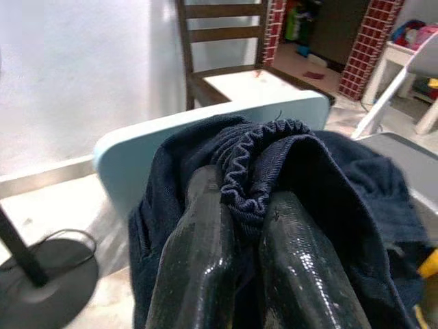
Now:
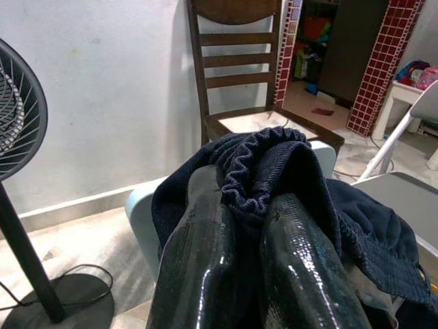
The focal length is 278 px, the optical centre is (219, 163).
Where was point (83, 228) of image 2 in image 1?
[63, 193]
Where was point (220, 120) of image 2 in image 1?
[205, 78]
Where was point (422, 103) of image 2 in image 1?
[421, 57]
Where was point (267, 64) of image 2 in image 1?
[257, 17]
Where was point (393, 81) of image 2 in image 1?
[388, 42]
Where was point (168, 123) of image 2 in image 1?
[150, 81]
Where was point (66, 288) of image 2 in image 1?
[48, 253]
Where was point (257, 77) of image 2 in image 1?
[246, 32]
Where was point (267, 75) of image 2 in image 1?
[256, 29]
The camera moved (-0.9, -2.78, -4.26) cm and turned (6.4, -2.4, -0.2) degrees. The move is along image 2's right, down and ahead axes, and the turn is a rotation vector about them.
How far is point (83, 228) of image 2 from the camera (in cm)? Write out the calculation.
In image 1: (63, 193)
Lens distortion: small
With the camera's turn undone = (63, 193) rotated by (-6.4, 2.4, 0.2) degrees = (75, 223)
Shift in x = 75 - 83 = -8 px, too small to triangulate
Estimated depth ≈ 110.3 cm
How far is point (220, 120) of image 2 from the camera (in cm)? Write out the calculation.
In image 1: (205, 78)
Lens distortion: small
With the camera's turn undone = (205, 78) rotated by (-6.4, 2.4, 0.2) degrees = (217, 111)
Shift in y = 111 - 120 = -9 px, too small to triangulate
Estimated depth ≈ 105.6 cm
